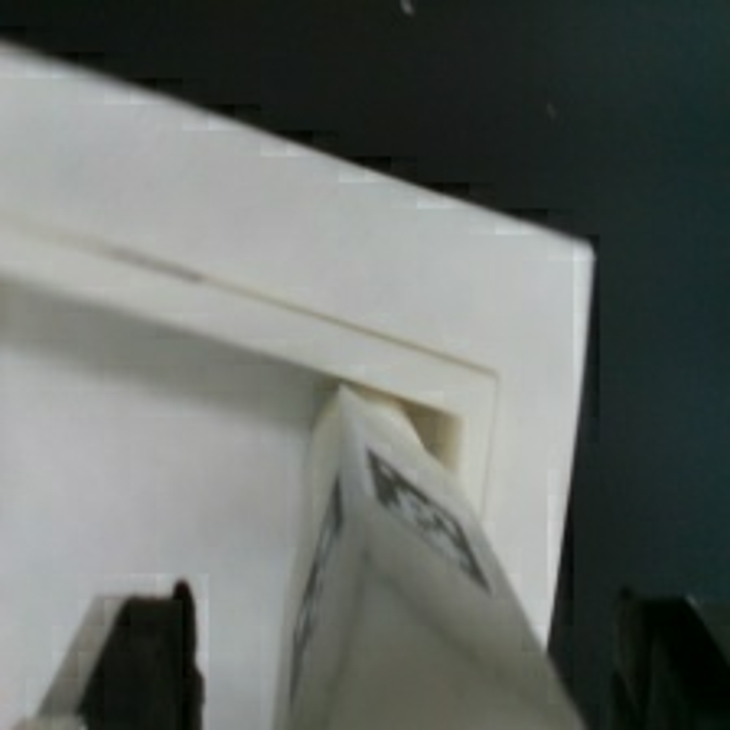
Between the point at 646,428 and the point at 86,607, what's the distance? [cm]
16.3

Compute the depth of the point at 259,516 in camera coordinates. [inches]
5.6

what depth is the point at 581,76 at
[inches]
5.8

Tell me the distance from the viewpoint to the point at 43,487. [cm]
13.6

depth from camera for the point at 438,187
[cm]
14.5

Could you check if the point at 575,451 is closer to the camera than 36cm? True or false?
True

